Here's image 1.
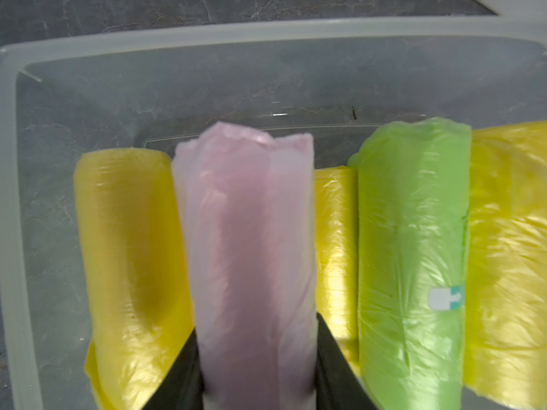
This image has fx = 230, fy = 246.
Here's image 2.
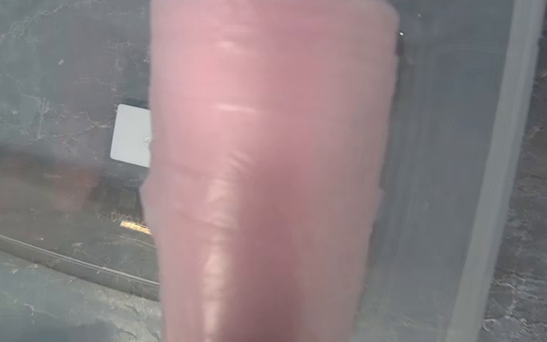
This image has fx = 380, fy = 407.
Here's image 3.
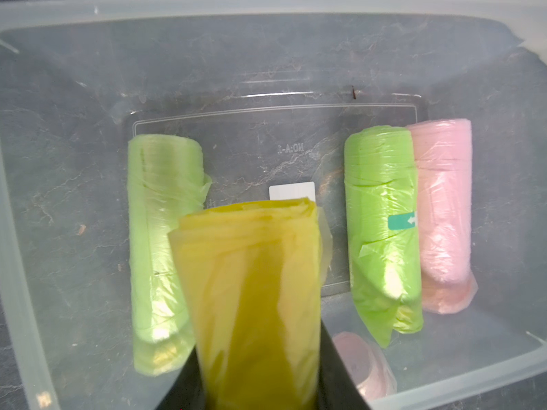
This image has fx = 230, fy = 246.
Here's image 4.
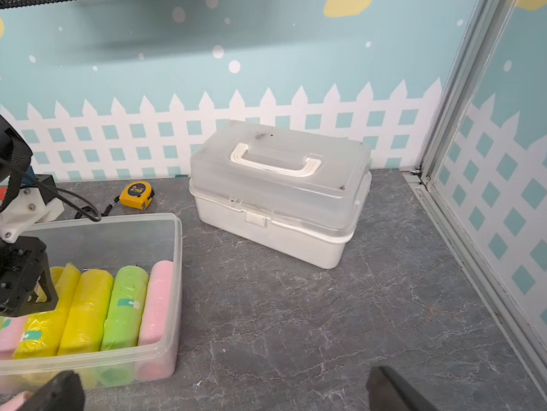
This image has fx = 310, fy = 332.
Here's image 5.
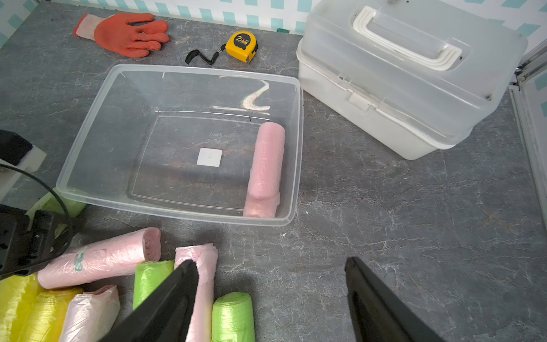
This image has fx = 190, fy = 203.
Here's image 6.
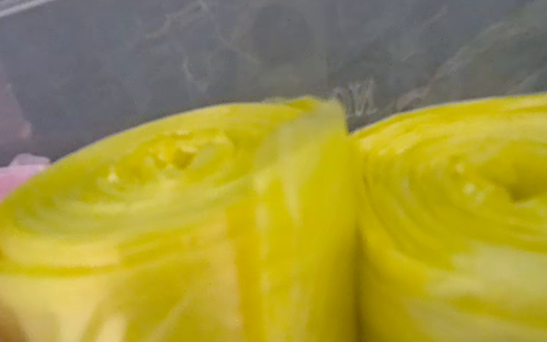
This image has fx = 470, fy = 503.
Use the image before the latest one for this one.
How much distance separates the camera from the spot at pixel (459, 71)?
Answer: Roughly 0.227 metres.
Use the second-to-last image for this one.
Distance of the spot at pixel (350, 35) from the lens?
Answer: Its depth is about 0.260 metres.
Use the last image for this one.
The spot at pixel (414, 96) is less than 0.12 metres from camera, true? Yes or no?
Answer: yes
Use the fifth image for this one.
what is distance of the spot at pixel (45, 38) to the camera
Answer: The depth is 0.458 metres.
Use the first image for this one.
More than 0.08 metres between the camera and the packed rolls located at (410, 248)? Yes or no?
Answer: yes
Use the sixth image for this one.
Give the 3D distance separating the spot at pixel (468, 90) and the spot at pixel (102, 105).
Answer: It comes to 0.071 metres.
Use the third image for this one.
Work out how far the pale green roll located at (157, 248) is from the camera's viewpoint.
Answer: 0.136 metres, roughly.
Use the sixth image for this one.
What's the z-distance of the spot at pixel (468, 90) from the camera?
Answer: The camera is 0.092 metres from the spot at pixel (468, 90).
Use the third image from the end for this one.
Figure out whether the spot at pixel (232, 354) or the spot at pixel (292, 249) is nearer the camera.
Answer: The spot at pixel (232, 354) is closer.
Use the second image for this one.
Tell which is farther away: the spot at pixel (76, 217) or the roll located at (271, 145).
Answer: The spot at pixel (76, 217).
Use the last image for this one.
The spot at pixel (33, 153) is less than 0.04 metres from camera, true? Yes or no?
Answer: no
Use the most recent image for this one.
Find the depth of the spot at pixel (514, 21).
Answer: 0.088 metres or so.
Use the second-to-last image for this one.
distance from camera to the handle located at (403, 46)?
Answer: Around 0.250 metres.
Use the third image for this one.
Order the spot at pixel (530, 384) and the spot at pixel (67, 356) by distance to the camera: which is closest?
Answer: The spot at pixel (67, 356), it seems.
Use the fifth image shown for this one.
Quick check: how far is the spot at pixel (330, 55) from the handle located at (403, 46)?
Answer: 0.093 metres
